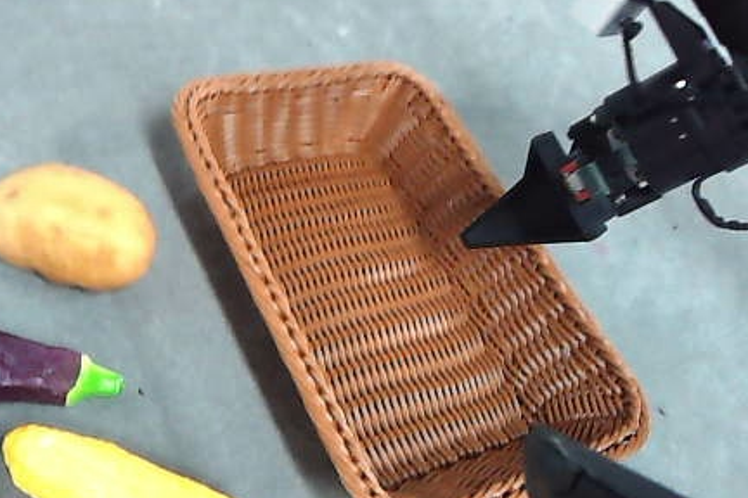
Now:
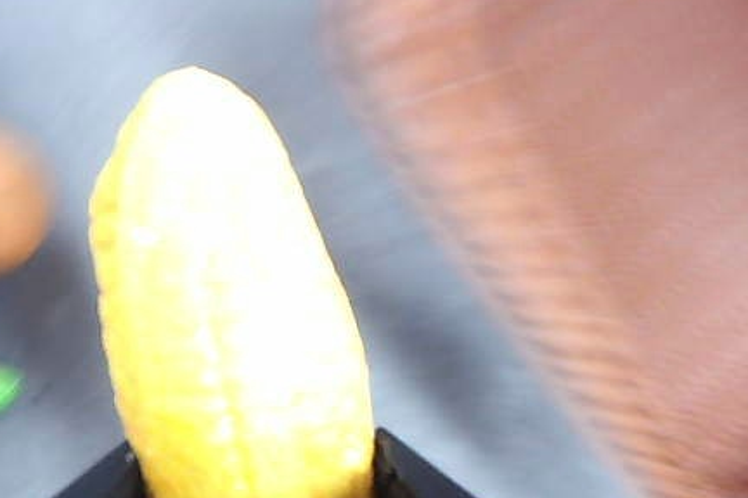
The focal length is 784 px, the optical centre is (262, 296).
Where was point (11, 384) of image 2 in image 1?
[119, 379]
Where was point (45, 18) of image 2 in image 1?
[152, 95]
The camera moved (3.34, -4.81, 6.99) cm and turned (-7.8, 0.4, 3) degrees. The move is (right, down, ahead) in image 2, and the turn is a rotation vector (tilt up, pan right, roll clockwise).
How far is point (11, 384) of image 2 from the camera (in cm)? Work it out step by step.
In image 1: (119, 379)
Lens distortion: small
Without the rotation = (119, 379) rotated by (7.8, -0.4, -3) degrees = (116, 280)
Parallax in x = 116 - 11 = 105 px
Pixels from centre = 116 - 262 = -146 px
Depth = (focal length * move right - pixels from centre * move ahead) / parallax = (784 * 3.34 - (-146) * 6.99) / 105 = (2618.56 - (-1020.54)) / 105 = 3639.1 / 105 = 34.7 cm
